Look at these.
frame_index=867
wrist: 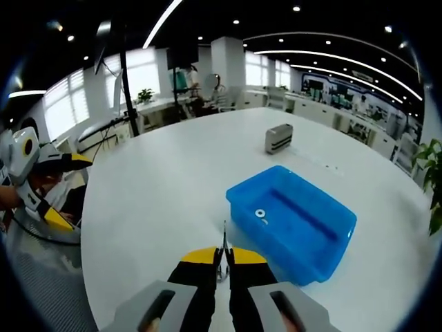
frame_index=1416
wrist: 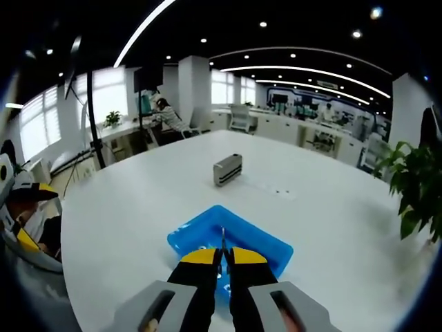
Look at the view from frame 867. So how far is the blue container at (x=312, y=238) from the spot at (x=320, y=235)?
2 centimetres
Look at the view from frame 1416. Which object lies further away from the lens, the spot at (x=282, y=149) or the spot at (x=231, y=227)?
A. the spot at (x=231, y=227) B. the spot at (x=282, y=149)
B. the spot at (x=282, y=149)
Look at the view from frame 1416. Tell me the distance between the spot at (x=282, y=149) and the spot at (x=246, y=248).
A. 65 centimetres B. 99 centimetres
A. 65 centimetres
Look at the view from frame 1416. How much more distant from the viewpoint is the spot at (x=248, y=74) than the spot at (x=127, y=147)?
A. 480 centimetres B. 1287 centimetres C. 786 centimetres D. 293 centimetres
D. 293 centimetres
